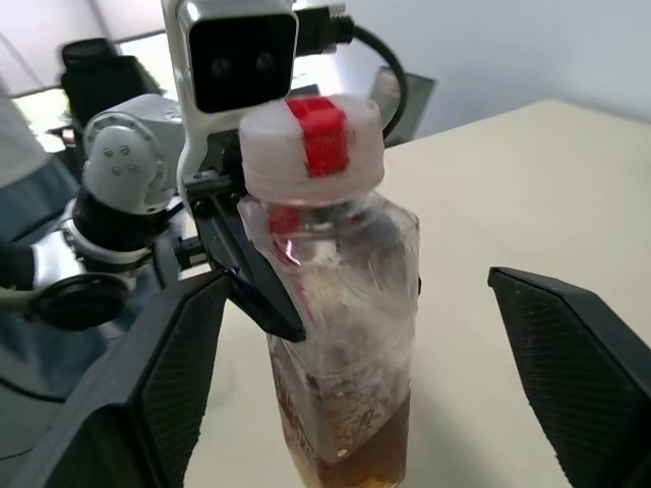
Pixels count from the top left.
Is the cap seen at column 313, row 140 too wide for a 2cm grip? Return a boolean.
true

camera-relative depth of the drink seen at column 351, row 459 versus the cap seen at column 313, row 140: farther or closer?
farther

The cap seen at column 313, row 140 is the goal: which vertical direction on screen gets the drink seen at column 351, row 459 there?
up

